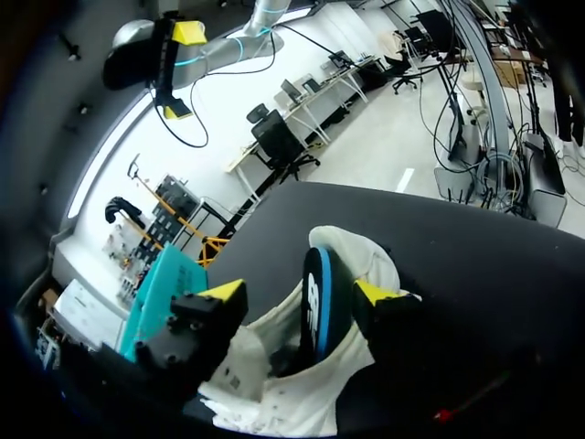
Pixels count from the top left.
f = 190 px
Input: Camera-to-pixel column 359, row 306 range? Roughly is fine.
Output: 0.1 m
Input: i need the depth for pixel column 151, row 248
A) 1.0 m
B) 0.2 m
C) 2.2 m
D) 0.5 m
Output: C
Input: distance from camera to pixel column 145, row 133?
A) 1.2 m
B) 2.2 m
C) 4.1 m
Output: B
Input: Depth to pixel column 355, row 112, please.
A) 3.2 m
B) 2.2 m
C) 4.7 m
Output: A
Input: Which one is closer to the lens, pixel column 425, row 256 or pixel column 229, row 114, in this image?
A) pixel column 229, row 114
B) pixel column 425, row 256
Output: B
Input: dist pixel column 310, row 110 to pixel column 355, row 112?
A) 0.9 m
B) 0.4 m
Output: A
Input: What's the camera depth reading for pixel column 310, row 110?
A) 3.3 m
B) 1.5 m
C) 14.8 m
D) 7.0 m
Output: A
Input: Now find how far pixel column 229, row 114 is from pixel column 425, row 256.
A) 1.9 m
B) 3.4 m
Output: B
